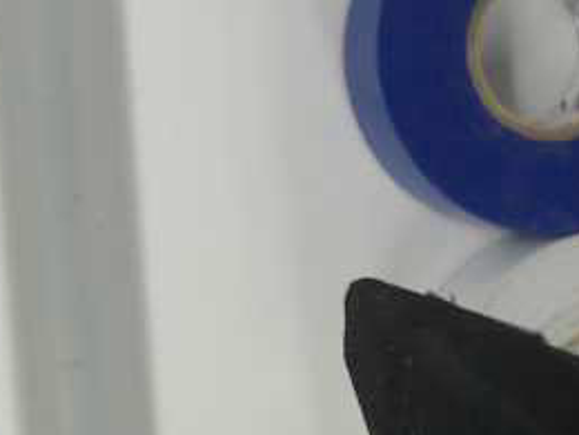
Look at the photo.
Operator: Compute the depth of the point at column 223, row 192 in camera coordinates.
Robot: 296 millimetres.
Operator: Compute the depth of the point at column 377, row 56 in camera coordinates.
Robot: 285 millimetres.
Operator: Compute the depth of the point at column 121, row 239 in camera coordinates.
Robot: 290 millimetres.
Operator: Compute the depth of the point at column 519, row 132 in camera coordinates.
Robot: 295 millimetres.
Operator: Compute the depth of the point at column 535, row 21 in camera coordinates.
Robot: 297 millimetres.
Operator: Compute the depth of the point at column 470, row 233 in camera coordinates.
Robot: 313 millimetres.
